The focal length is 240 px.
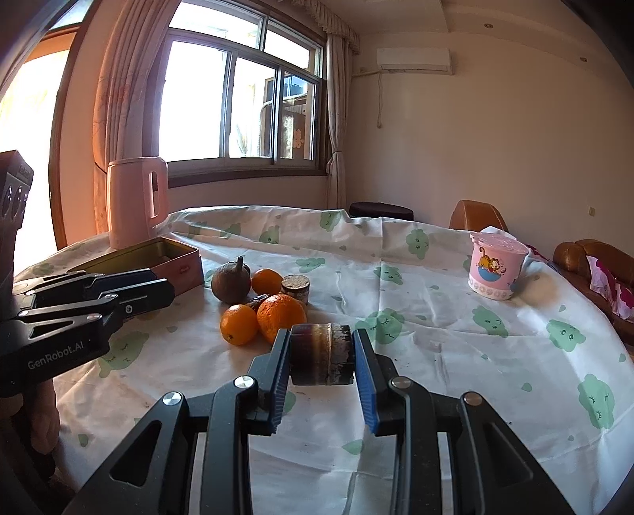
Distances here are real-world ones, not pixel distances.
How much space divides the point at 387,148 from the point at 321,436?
2614mm

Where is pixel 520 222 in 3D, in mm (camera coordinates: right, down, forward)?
(1926, -487, 1702)

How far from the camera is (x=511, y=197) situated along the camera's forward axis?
5.547ft

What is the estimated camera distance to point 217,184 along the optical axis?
54.55 inches

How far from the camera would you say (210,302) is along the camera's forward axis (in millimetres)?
270

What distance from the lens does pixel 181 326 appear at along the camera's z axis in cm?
22.3

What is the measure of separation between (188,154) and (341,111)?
157.6 centimetres

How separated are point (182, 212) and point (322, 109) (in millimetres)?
2175

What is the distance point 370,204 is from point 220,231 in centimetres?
198.6

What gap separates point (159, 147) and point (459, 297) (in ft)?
5.057

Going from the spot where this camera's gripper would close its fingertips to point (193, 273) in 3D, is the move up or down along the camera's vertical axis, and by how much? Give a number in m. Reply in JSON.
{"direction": "up", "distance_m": 0.036}

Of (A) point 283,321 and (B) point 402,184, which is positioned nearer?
(A) point 283,321

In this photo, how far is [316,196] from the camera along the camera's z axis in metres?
2.301

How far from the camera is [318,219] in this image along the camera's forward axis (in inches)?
18.86

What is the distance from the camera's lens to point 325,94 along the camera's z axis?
199.5cm

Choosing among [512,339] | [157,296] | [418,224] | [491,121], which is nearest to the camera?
[157,296]

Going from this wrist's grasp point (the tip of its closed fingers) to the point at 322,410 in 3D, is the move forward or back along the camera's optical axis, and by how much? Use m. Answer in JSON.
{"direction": "forward", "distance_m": 0.020}

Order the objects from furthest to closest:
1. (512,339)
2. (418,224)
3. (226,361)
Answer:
(418,224) > (512,339) > (226,361)

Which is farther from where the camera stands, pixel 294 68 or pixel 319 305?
pixel 294 68

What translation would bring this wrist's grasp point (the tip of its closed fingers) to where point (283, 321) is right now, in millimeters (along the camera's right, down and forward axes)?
(-31, 3, 64)

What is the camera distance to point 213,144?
1359 mm

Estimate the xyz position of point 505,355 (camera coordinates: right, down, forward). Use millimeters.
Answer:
(194, 86, 189)

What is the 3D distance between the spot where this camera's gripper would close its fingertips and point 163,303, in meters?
0.103

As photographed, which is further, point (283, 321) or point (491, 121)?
point (491, 121)

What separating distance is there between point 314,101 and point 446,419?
8.529 ft

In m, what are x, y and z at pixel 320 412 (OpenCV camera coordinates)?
(0.001, 0.096, 0.148)

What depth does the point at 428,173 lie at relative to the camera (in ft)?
6.872
